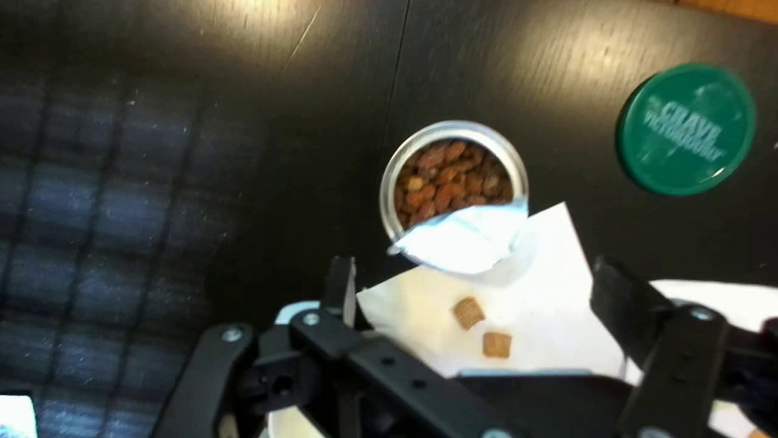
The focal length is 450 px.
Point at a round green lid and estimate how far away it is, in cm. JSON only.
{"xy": [690, 114], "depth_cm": 30.0}
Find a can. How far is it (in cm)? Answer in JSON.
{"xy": [457, 129], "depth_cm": 30.5}
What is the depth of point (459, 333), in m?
0.34
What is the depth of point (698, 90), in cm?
29.7
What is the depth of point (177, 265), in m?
0.34
